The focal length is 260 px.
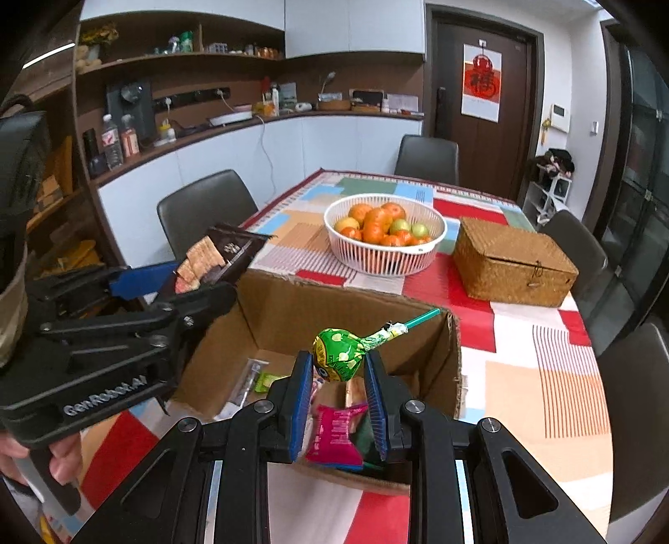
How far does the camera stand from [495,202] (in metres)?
0.827

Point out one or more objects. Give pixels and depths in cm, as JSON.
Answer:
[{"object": "green lollipop", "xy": [339, 354], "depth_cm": 10.5}, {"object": "white fruit basket", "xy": [385, 251], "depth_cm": 43.1}, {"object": "dark door", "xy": [514, 104], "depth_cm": 134.5}, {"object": "woven box", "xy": [514, 264], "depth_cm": 36.6}, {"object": "dining table", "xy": [544, 377], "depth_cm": 29.0}, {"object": "open cardboard box", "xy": [293, 306], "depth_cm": 25.9}]

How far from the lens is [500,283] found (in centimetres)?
39.4

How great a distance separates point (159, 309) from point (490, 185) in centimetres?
249.8

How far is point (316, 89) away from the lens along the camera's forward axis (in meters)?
1.676

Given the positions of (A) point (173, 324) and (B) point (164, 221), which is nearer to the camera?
(A) point (173, 324)

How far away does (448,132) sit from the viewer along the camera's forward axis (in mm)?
1753

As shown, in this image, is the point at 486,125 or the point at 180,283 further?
the point at 486,125

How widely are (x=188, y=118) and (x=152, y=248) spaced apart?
3.089ft

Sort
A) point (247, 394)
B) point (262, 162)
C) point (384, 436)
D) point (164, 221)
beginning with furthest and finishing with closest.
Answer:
point (262, 162) → point (164, 221) → point (247, 394) → point (384, 436)

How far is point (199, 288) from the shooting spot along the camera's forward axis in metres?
0.122

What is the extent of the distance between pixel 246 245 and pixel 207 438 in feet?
0.375

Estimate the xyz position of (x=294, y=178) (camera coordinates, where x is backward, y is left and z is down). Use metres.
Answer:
(-1.796, 0.328, -0.824)

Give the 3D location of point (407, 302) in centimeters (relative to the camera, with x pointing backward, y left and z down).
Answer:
(-21.3, -5.8, 1.2)

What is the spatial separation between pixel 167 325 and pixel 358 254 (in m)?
0.388

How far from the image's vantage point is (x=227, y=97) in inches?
52.65

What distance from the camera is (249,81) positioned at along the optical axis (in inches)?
57.39

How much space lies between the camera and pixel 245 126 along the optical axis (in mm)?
1133
